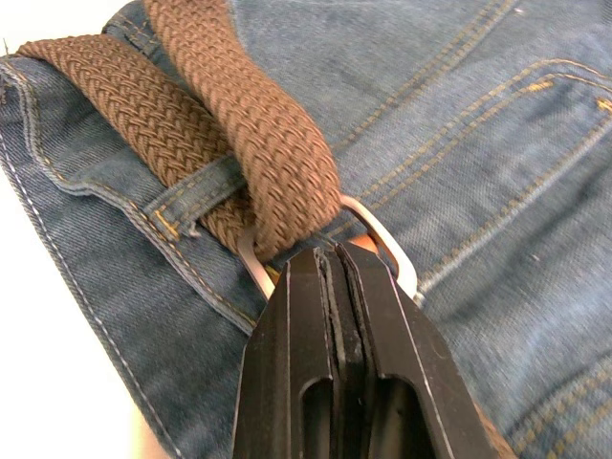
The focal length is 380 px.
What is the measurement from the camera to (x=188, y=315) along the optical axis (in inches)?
4.32

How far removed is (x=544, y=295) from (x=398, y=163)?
6.0cm

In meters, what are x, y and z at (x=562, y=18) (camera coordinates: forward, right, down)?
(0.166, 0.115, -0.093)

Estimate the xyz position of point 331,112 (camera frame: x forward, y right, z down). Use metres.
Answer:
(0.150, 0.011, -0.046)

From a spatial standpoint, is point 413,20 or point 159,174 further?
point 413,20

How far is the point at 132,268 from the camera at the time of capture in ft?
0.39

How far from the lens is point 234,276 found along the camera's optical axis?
0.11 m

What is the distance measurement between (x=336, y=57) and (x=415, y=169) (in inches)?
2.85

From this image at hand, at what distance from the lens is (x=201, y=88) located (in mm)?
110

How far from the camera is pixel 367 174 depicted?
0.423ft

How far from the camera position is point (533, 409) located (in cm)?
8.9

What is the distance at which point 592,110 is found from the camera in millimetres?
132

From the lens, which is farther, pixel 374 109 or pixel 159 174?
pixel 374 109

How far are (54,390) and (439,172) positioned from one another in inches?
5.60

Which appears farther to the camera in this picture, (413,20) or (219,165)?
(413,20)

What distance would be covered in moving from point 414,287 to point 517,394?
35 mm

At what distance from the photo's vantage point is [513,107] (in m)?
0.14

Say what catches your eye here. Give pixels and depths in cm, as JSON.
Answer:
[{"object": "buckle", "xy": [388, 251], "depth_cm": 10.5}]
